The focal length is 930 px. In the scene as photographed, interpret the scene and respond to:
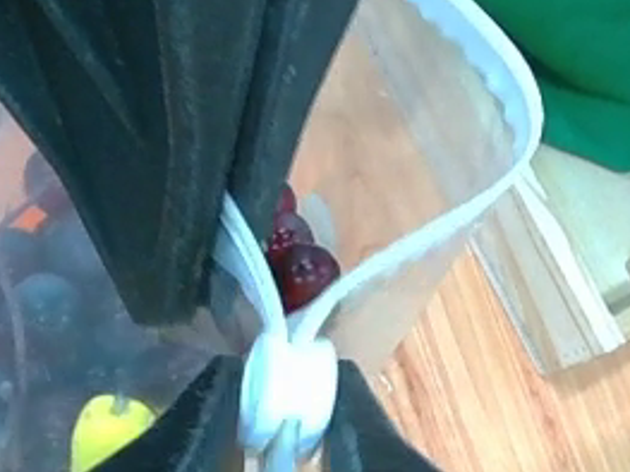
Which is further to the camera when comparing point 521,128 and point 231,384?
point 521,128

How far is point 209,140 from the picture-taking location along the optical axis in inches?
4.76

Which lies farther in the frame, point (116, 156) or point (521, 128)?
point (521, 128)

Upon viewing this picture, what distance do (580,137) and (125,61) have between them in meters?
0.475

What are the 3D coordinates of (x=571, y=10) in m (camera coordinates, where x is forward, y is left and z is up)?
(0.491, -0.135, 0.118)

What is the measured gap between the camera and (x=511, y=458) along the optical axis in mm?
474

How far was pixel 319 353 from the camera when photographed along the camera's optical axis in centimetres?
12.6

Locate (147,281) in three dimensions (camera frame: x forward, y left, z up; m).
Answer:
(0.142, 0.025, -0.007)

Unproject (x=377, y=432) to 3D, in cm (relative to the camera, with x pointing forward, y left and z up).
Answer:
(10.9, -0.7, -2.3)

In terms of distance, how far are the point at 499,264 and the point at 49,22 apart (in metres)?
0.394

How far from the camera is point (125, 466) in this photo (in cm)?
9.7

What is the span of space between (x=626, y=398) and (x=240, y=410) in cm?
44.6

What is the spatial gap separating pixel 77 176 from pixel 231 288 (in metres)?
0.030

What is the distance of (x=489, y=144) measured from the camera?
0.608ft

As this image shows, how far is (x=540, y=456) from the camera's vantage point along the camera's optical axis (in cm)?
48.3

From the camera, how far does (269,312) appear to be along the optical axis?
0.128 m

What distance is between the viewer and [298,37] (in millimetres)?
118

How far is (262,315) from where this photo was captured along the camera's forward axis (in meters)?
0.129

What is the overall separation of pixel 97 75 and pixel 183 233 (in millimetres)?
24

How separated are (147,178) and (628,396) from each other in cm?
45.2
